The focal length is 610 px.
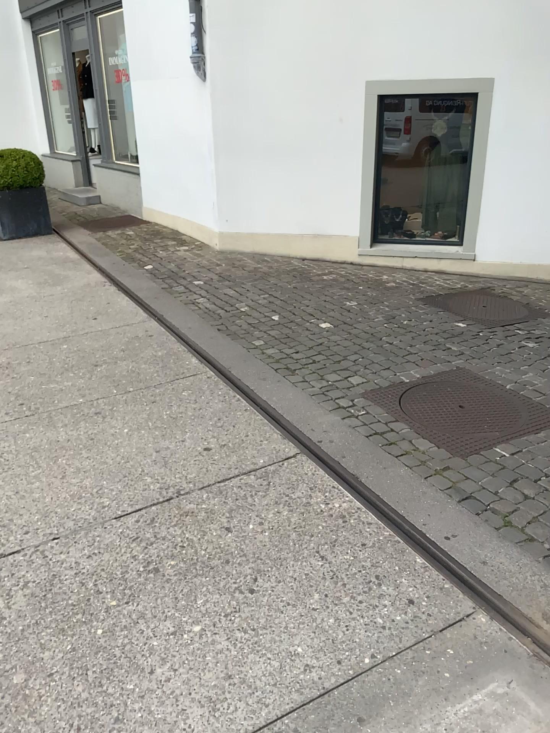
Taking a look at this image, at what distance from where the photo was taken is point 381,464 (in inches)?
111

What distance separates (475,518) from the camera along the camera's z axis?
244 cm

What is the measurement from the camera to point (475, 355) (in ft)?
13.4

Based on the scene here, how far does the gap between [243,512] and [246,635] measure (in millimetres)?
633

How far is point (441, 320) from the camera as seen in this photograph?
4.73 meters

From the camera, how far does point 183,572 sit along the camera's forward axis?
221 centimetres

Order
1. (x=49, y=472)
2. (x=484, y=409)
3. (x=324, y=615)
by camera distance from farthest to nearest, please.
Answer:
(x=484, y=409), (x=49, y=472), (x=324, y=615)

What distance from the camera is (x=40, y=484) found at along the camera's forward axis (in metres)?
2.76

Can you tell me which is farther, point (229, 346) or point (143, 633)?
point (229, 346)

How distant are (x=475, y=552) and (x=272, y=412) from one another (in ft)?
4.48

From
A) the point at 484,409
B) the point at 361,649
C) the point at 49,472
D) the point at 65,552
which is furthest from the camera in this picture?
the point at 484,409

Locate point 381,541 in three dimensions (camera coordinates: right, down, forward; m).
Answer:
(0.41, 0.69, 2.32)

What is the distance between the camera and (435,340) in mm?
4336

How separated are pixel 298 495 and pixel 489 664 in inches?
40.1

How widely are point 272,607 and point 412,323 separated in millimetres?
3032

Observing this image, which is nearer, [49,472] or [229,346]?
[49,472]

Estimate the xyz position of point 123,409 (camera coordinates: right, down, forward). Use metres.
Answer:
(-0.83, 0.28, 3.38)

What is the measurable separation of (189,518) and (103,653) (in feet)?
2.23

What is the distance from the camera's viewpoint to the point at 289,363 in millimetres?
3902

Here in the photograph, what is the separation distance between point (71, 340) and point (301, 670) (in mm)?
3105

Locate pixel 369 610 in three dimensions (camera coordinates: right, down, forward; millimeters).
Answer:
(316, 830, 2020)

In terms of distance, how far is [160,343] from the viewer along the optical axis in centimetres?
422
